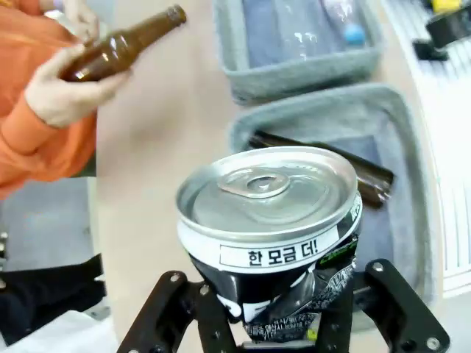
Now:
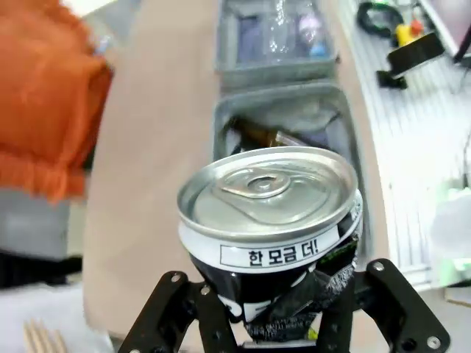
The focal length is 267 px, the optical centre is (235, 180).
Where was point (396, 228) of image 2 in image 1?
[446, 231]
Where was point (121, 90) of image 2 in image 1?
[114, 102]
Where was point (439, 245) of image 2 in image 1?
out of view
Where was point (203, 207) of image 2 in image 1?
moved
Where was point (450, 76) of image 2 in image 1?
out of view
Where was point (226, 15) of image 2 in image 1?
out of view
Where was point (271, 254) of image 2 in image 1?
moved
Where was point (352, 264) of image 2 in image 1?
on the gripper
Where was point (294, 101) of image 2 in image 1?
[335, 106]
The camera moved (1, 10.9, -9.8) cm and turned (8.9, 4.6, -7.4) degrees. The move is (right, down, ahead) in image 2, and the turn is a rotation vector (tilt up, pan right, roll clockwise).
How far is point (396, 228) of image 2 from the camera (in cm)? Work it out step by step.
Same point in image 1: (446, 231)
Lens distortion: too large to triangulate
Depth ~ 50.4 cm
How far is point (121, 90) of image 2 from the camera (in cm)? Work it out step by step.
Same point in image 1: (114, 102)
Lens distortion: too large to triangulate
Depth ~ 61.1 cm
